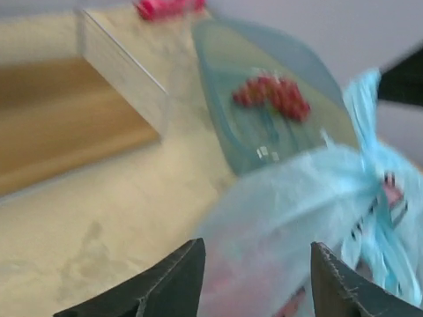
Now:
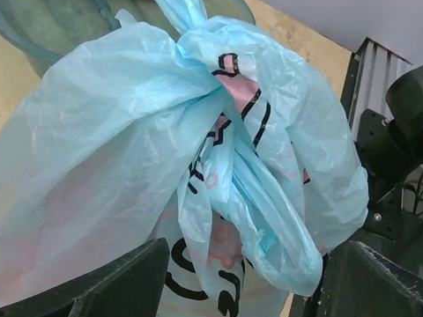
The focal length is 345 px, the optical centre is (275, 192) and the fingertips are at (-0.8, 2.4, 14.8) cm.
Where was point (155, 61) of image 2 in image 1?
[350, 169]
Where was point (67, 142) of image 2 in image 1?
[297, 203]
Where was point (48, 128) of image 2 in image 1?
[287, 194]
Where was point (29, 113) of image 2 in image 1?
[274, 184]
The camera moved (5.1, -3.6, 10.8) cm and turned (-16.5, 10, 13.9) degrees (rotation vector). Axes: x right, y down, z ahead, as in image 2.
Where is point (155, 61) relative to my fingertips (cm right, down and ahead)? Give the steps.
Same point in image 1: (350, 169)
Lens distortion: small
Without the rotation = (350, 169) rotated by (16.5, -10, -13.9) degrees = (271, 55)
Disparity in x = 271 - 155 = 116 px
Pixels from centre = 271 - 275 = -4 px
Depth = (focal length * move right - pixels from centre * move ahead) / disparity = (345 * 5.1 - (-4) * 10.8) / 116 = (1759.5 - (-43.2)) / 116 = 1802.7 / 116 = 15.5 cm
Right of the camera = (x - centre x) * depth / focal length = (155 - 275) * 15.5 / 345 = -5.4 cm
Down from the camera = (y - centre y) * depth / focal length = (61 - 192) * 15.5 / 345 = -5.9 cm
From the fingertips = (right, down, depth) - fingertips = (-5.4, -5.9, 15.5) - (-0.8, 2.4, 14.8) = (-4.6, -8.3, 0.7) cm
Between the fingers? no
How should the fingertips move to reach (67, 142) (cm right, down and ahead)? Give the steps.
Same point in image 1: (297, 203)
Lens distortion: small
Without the rotation = (297, 203) rotated by (16.5, -10, -13.9) degrees = (226, 104)
Disparity in x = 226 - 67 = 159 px
Pixels from centre = 226 - 275 = -49 px
Depth = (focal length * move right - pixels from centre * move ahead) / disparity = (345 * 5.1 - (-49) * 10.8) / 159 = (1759.5 - (-529.2)) / 159 = 2288.7 / 159 = 14.4 cm
Right of the camera = (x - centre x) * depth / focal length = (67 - 275) * 14.4 / 345 = -8.7 cm
Down from the camera = (y - centre y) * depth / focal length = (142 - 192) * 14.4 / 345 = -2.1 cm
From the fingertips = (right, down, depth) - fingertips = (-8.7, -2.1, 14.4) - (-0.8, 2.4, 14.8) = (-7.9, -4.5, -0.4) cm
Between the fingers? no
